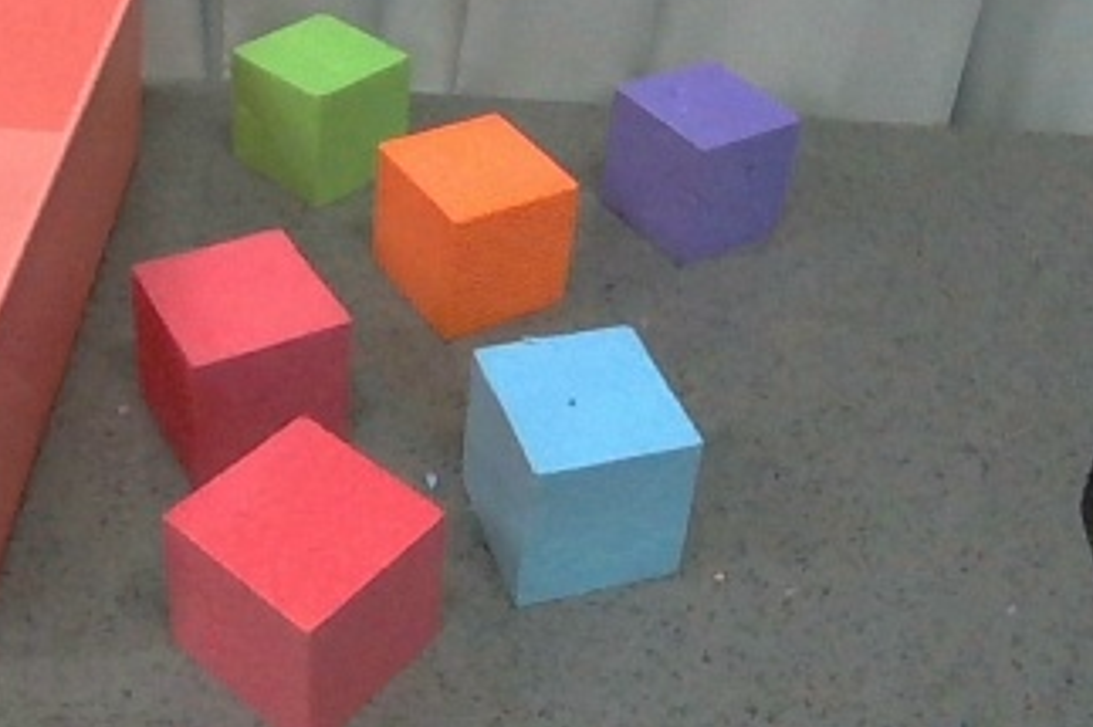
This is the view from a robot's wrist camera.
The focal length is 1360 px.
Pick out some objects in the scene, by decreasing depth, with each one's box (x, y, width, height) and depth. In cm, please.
1. green cube: [230, 14, 179, 192], 59.7 cm
2. purple cube: [602, 64, 197, 200], 57.5 cm
3. orange cube: [372, 115, 207, 223], 52.3 cm
4. pink cube: [132, 230, 220, 257], 45.3 cm
5. light blue cube: [464, 325, 240, 280], 40.8 cm

